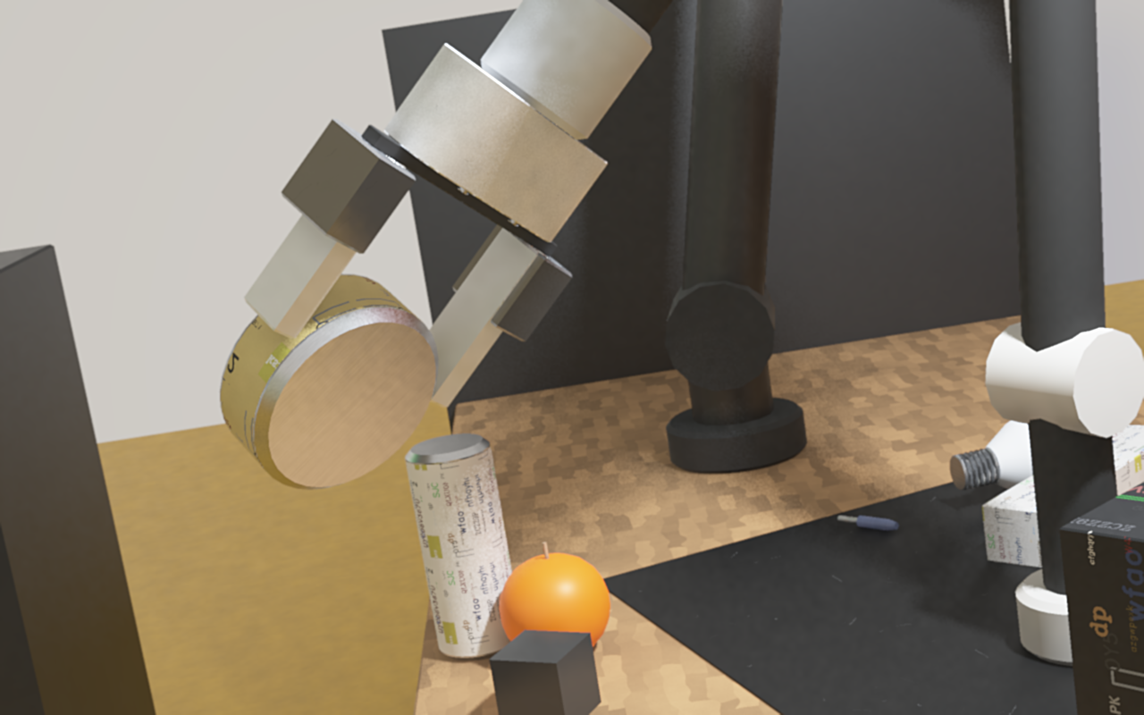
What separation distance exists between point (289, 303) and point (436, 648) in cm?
49.8

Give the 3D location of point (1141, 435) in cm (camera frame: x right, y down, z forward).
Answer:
(39.1, 5.4, 115.7)

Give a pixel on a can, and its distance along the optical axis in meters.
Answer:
(461, 542), 1.026 meters

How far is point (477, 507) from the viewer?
1026 mm

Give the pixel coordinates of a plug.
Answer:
(870, 522)

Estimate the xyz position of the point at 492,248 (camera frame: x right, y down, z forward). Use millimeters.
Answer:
(-34, -46, 706)

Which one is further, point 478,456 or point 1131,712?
point 478,456

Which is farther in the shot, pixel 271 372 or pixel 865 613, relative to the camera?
pixel 865 613

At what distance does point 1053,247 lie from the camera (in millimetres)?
868

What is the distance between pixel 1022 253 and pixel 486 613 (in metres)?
0.389

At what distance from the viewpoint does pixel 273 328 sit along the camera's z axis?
625 mm

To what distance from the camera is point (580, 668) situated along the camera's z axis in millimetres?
934

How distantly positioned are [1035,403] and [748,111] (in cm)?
49.1

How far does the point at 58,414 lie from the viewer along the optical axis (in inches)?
89.34

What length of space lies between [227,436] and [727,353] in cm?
417.1

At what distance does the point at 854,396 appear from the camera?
153.6 centimetres

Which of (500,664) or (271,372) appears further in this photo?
(500,664)

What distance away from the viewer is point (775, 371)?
167.9cm

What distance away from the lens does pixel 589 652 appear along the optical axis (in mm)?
944
